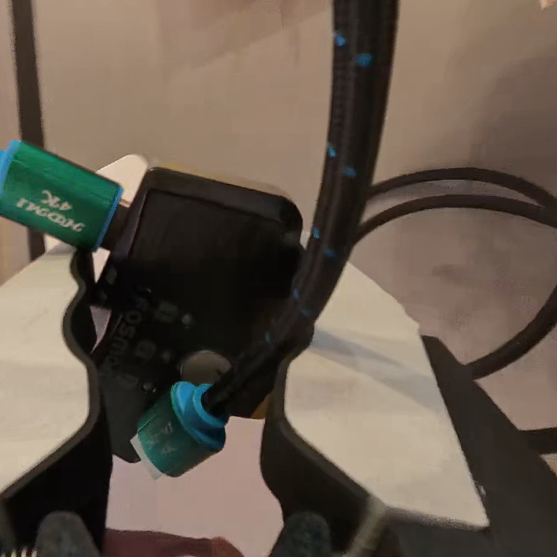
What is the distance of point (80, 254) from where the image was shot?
0.360ft

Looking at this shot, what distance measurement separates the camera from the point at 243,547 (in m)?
0.398

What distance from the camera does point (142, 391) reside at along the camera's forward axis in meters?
0.125

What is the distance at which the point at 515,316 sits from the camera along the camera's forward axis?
1.083 feet

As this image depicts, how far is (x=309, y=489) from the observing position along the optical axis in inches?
2.78

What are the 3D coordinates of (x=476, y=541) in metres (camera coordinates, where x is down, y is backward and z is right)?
(0.033, -0.064, 0.023)

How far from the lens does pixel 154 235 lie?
105mm

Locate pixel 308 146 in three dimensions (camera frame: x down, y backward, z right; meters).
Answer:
(-0.108, -0.390, 0.019)

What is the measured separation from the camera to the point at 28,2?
0.547 meters

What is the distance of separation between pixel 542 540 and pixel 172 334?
3.19 inches

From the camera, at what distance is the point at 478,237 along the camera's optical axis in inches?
13.39

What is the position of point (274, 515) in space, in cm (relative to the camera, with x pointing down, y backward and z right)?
(19.6, -38.8, -0.8)

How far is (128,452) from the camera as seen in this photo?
13.6 cm
